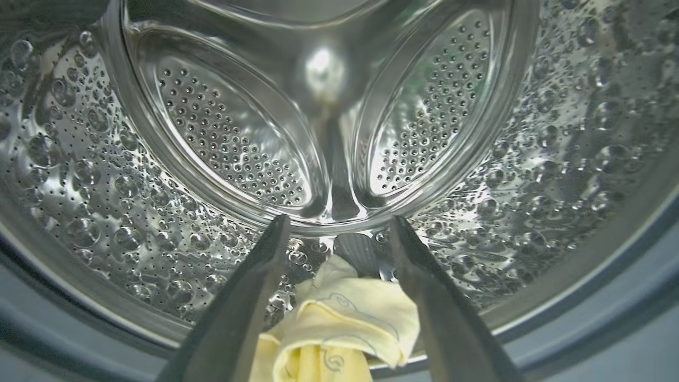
> I'd like to know the distance between the spot at [606, 333] and the spot at [599, 352]. I need it in m.
0.010m.
> Distance of the spot at [599, 352] from the lens? I need it in m.
0.124m.
> Give the depth of the spot at [606, 333] relative to the camera. I need it in m.
0.127m.
> Please tell me the depth of the spot at [581, 313] as seen from the camera. I need it in m.
0.140m.
